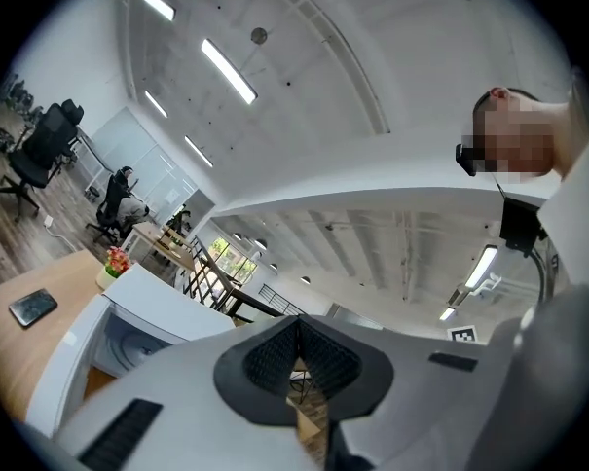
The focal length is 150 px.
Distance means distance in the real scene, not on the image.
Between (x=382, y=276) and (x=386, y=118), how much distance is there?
4.870 m

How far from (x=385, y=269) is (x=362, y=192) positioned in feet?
13.903

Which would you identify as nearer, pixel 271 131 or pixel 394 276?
pixel 271 131

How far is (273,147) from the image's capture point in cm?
316.7

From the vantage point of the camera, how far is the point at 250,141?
11.067 feet

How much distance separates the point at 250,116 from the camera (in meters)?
2.709

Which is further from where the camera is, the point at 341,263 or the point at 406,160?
the point at 341,263

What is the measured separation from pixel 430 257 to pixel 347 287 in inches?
165.17

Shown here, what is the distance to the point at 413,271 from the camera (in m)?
3.276

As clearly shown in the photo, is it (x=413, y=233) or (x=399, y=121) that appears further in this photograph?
(x=413, y=233)

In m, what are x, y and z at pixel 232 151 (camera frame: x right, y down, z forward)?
(-1.959, -2.679, 4.118)

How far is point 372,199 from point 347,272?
5608 mm

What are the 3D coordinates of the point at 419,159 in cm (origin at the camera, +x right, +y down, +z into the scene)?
(100.0, -62.7, 90.5)

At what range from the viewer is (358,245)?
4.305 m

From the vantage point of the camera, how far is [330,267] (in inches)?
259.91

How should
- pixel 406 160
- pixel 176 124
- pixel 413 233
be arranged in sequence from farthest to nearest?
pixel 176 124
pixel 413 233
pixel 406 160

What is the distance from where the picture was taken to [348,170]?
56.07 inches

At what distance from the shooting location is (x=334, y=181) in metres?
1.412

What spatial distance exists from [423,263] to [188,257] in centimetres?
486.5

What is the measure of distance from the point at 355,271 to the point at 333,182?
5.195 meters

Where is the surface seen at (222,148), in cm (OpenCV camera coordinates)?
(-238.2, -291.8, 423.2)

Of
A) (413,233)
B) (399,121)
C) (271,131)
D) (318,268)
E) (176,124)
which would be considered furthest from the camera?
(318,268)

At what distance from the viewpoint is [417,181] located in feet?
2.524
